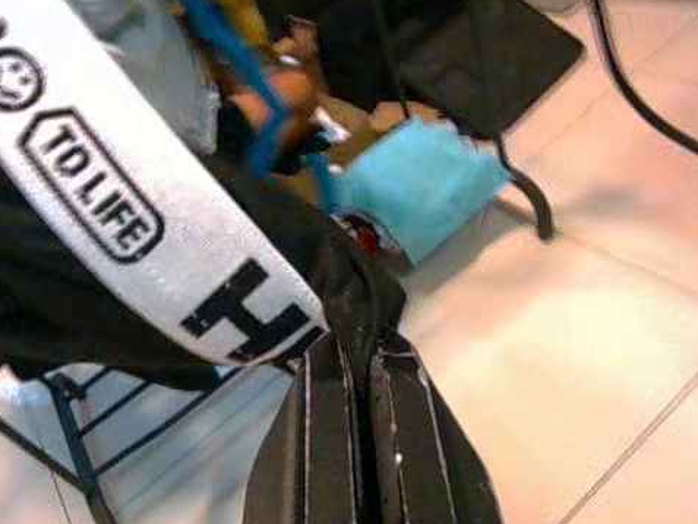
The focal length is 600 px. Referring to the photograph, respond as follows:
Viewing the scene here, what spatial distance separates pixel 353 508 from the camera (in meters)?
0.069

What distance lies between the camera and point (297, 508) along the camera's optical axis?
67 millimetres

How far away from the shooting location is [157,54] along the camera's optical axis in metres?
0.806

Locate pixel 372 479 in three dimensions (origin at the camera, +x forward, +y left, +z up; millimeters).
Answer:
(81, -3, -30)

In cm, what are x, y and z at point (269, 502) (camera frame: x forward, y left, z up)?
(7.1, 1.0, -2.9)

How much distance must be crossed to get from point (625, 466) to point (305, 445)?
0.972 meters

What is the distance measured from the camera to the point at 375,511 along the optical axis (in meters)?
0.076

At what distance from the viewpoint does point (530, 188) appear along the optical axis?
1.174m

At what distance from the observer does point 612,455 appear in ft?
3.013

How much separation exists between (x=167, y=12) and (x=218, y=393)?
0.688 m

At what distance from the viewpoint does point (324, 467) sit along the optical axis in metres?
0.072

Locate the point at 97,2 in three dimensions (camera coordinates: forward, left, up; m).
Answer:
(0.715, 0.312, 0.322)

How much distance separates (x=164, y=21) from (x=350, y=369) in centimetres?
86.3

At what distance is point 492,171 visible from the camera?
117.5 cm

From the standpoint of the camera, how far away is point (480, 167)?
117.0 cm
